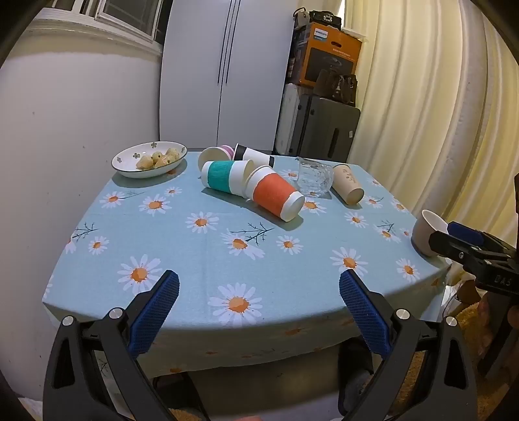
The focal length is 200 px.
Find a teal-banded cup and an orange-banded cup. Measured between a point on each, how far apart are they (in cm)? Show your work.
Teal-banded cup: pixel (224, 176), depth ~ 35.7 cm
Orange-banded cup: pixel (265, 186), depth ~ 33.4 cm
Difference in the image plane ~ 7.8 cm
Depth difference = 35.7 - 33.4 = 2.3 cm
Distance = sqrt(difference in the image plane**2 + depth difference**2) = sqrt(7.8**2 + 2.3**2) = 8.1 cm
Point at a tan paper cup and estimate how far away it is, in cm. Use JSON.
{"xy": [344, 185], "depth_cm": 42.1}
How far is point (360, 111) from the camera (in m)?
1.133
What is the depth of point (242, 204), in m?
0.374
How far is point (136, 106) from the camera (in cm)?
92.2
